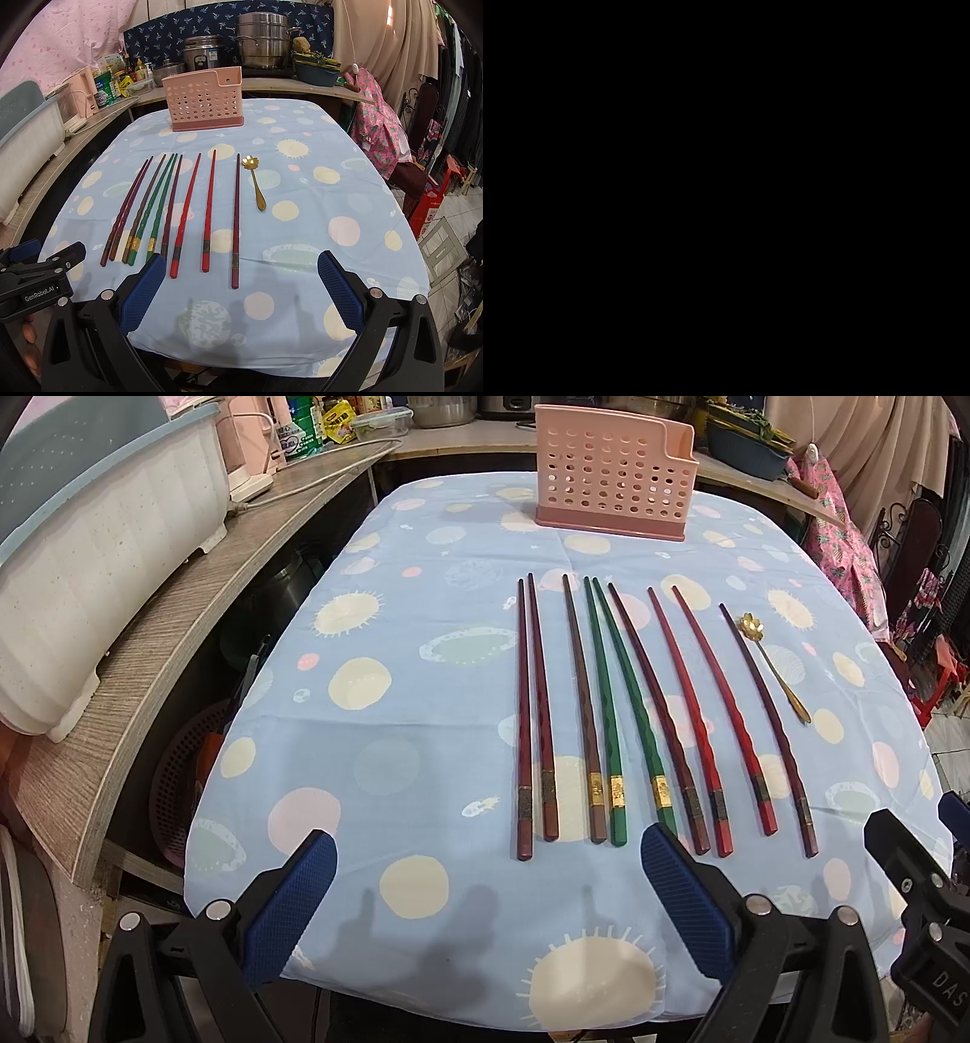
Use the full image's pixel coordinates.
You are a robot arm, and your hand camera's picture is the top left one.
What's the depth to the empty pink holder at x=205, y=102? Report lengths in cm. Around 38.3 cm.
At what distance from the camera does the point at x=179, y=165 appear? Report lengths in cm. 32.7 cm.
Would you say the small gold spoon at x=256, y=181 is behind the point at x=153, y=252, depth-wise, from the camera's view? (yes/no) yes
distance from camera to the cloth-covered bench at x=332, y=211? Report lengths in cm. It's about 23.5 cm away.
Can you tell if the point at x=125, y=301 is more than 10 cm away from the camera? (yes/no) no
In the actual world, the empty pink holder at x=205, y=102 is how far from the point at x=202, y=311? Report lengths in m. About 0.408 m.
